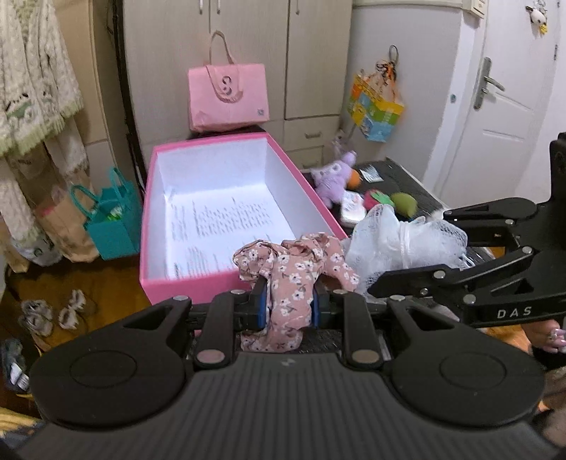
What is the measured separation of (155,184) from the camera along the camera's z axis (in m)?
0.360

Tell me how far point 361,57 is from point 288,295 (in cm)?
134.0

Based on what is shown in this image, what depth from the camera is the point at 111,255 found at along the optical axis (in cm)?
91.0

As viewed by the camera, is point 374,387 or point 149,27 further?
point 149,27

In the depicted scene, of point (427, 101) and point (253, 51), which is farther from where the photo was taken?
point (253, 51)

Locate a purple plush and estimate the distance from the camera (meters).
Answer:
[333,177], 0.481 meters

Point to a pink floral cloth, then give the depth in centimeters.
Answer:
(294,269), 13.1 centimeters

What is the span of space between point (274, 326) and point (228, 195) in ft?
1.305

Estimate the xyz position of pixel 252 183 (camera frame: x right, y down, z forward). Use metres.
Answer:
(-0.067, -0.068, 0.509)

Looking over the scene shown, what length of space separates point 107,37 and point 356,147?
1.426 meters

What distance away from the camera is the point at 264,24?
0.908 metres

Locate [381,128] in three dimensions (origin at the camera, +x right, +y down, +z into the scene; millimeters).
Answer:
(391, -372, 998)

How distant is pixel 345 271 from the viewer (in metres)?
0.148

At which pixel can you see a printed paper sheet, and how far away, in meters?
(226, 226), 0.420 meters

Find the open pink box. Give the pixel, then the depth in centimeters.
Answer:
[198,283], 22.0 centimeters

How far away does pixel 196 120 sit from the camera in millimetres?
930

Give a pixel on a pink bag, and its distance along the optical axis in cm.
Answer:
[228,96], 95.0 cm

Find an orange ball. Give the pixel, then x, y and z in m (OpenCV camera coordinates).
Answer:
(354, 179), at (0.136, -0.078, 0.513)

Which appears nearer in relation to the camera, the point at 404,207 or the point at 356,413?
the point at 356,413

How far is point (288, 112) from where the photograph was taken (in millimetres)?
1241

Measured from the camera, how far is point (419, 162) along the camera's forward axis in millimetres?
942

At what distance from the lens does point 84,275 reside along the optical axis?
3.373 feet

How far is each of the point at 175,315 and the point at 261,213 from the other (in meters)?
0.374
